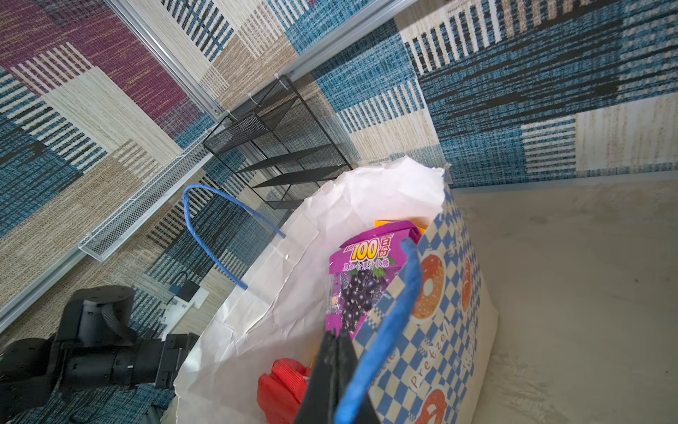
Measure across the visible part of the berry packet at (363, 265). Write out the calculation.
True size ~ 15.4 cm
Opposite edges: (326, 320), (393, 222)
Size in pixels = sqrt((393 - 326)**2 + (320 - 222)**2) = 119 px
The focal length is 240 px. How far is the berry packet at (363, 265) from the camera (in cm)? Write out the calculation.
Distance = focal length * true size / size in pixels = 240 * 15.4 / 119 = 31.1 cm
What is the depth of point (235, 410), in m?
0.275
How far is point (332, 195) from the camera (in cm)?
32.2
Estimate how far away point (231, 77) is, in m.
0.661
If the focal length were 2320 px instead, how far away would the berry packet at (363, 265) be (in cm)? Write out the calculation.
Distance = focal length * true size / size in pixels = 2320 * 15.4 / 119 = 300.2 cm
